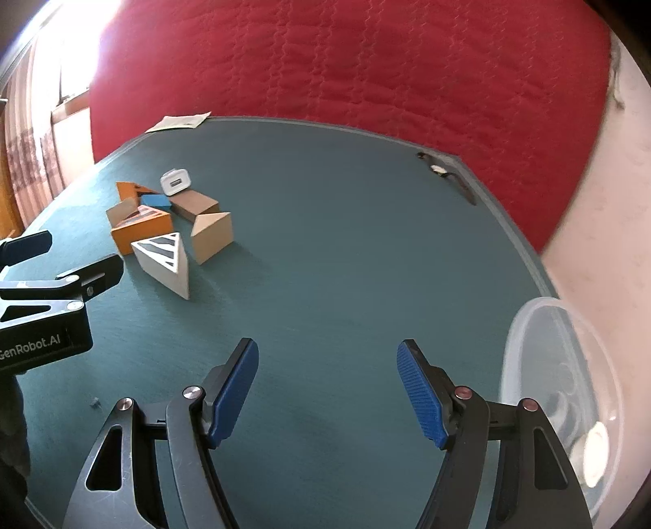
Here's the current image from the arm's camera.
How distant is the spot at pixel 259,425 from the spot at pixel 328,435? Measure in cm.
3.7 cm

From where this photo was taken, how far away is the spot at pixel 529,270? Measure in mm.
252 mm

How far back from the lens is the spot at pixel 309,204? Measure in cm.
25.5 cm

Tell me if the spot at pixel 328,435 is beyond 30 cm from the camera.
no

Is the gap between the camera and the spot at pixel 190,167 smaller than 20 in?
yes

